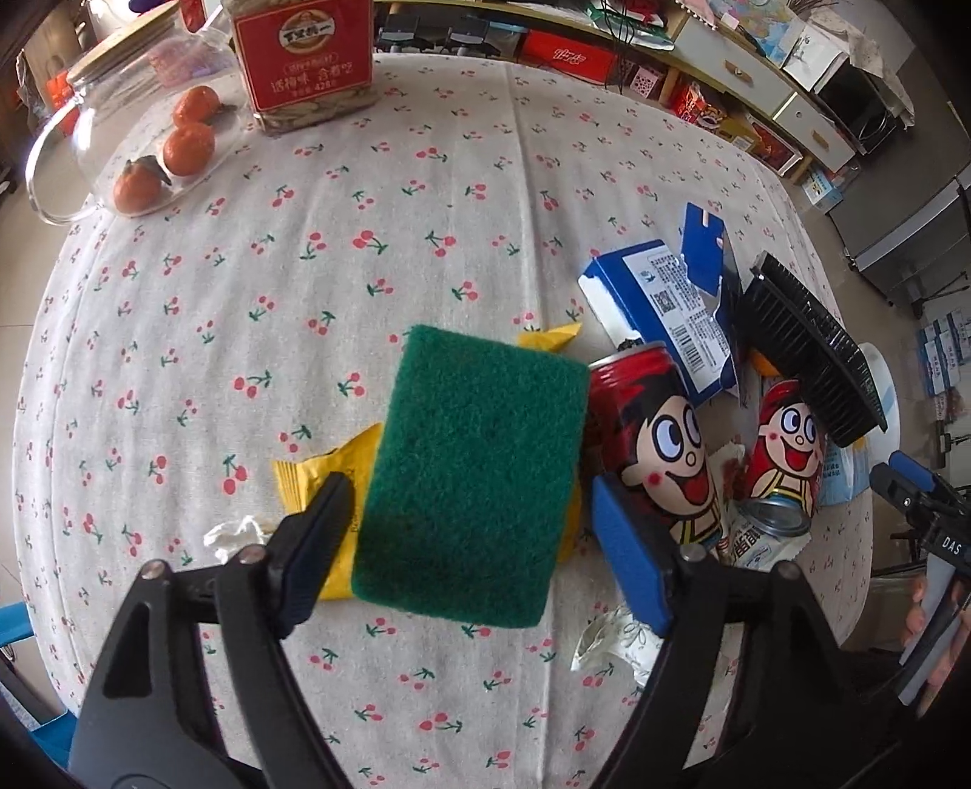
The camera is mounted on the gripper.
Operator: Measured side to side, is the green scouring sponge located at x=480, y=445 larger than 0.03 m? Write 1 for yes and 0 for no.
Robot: 1
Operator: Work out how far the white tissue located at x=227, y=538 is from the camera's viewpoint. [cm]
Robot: ~11.0 cm
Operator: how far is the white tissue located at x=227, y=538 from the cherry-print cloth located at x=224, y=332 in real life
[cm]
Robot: ~9.6 cm
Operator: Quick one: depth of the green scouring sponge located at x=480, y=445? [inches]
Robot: ~4.2 in
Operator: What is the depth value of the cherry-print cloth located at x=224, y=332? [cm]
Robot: ~15.1 cm
